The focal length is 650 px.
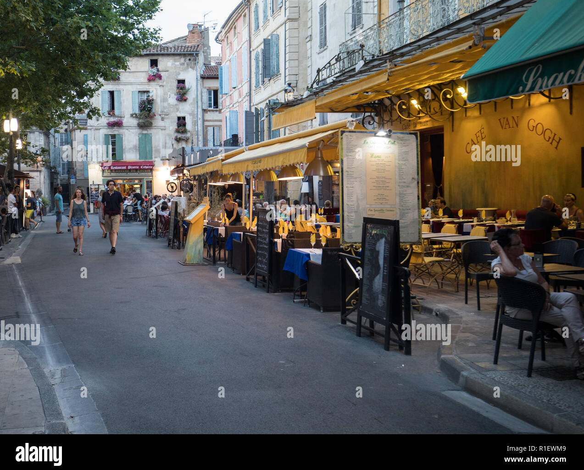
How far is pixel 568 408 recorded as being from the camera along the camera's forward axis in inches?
183

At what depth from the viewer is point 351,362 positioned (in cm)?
633

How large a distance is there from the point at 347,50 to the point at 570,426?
52.4 feet

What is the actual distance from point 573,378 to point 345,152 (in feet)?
14.1

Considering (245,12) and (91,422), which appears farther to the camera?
(245,12)

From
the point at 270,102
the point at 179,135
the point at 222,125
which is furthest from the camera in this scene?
the point at 179,135

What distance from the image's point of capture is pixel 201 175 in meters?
30.8

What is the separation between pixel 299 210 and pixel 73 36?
24.2 feet

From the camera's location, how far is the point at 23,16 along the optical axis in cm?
1386

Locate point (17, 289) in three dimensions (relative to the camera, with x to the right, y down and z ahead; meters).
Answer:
(-4.75, 0.95, 11.20)

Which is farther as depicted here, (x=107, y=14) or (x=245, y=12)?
(x=245, y=12)

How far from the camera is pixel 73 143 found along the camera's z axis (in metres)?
59.7

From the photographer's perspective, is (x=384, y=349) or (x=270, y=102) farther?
(x=270, y=102)

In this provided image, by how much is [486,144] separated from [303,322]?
9.50m

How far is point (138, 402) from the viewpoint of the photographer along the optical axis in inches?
199

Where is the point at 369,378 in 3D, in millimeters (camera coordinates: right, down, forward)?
(696, 1280, 5782)

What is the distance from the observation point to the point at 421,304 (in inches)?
365

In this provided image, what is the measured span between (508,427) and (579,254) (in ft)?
12.9

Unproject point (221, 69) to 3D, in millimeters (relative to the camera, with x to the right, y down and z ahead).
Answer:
(-4744, -11136, 43460)

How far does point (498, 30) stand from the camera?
32.8ft

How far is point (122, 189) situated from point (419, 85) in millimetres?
42624

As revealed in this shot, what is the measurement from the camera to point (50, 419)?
4641 millimetres

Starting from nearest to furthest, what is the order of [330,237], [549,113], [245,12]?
[330,237] < [549,113] < [245,12]
